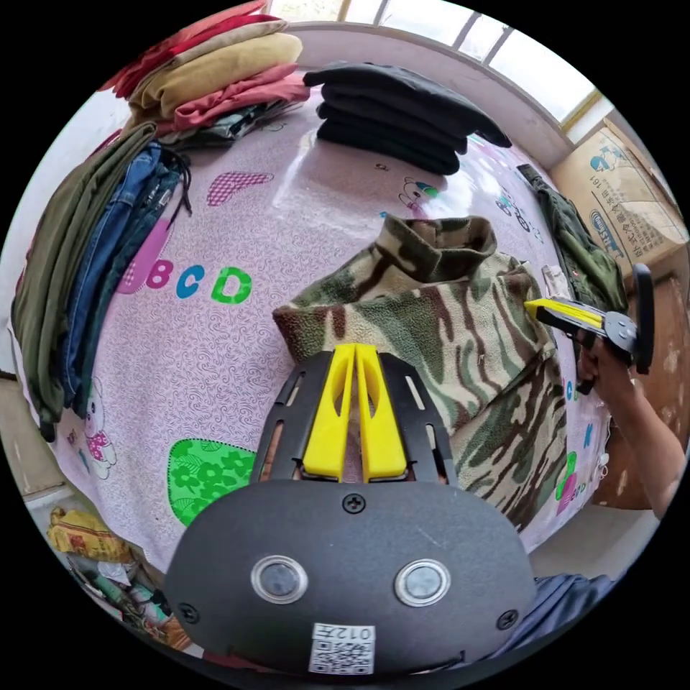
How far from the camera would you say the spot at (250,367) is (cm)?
About 18 cm.

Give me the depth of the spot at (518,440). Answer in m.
About 0.22 m.

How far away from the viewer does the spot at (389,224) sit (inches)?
About 7 in.

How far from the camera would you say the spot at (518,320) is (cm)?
About 24 cm.

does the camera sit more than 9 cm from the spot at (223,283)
Yes.

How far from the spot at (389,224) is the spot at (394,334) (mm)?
About 116 mm.

